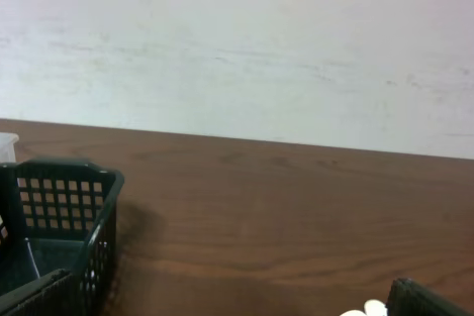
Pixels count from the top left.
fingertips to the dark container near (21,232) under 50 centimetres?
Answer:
yes
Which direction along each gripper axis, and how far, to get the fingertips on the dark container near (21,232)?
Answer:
21.5 centimetres to the left, 11.6 centimetres down, 20.7 centimetres forward
